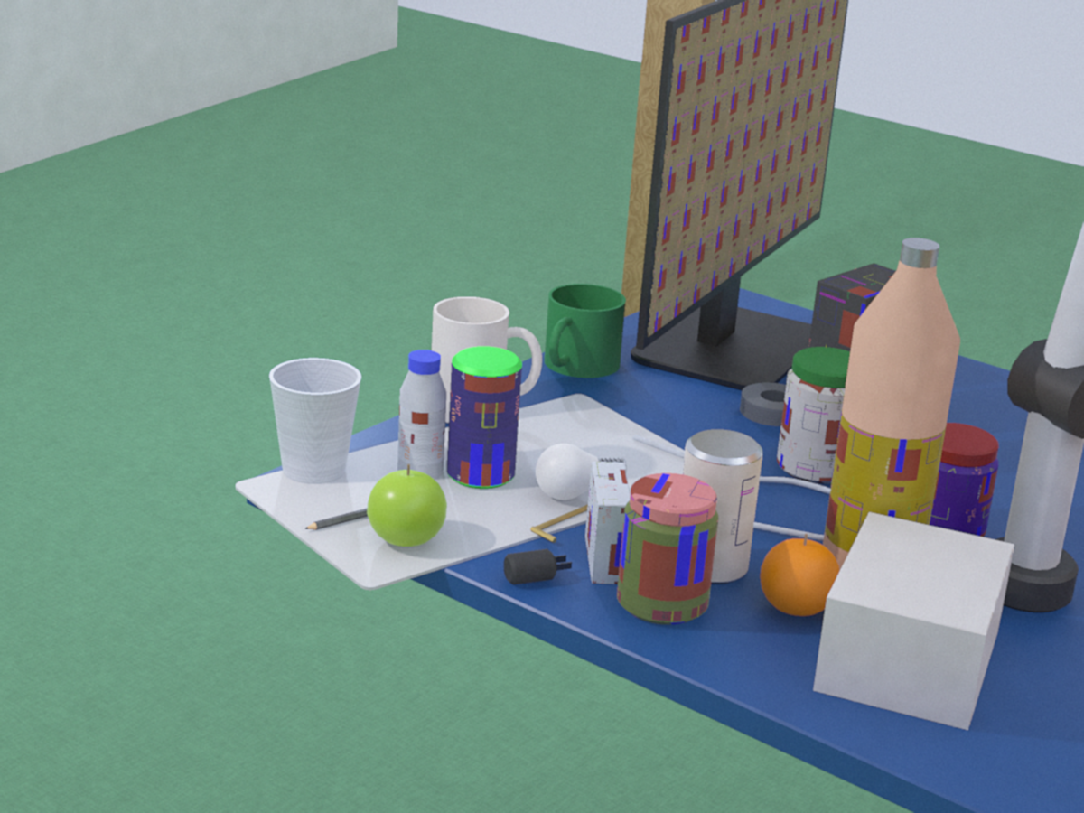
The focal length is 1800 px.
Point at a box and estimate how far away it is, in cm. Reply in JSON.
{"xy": [913, 620], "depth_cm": 136.3}
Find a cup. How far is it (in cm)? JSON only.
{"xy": [314, 416], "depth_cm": 164.6}
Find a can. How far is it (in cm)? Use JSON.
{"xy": [483, 416], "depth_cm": 166.3}
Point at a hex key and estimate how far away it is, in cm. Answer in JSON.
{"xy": [555, 521], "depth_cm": 163.9}
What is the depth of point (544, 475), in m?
1.664
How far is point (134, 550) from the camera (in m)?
3.199
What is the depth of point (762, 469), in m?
1.783
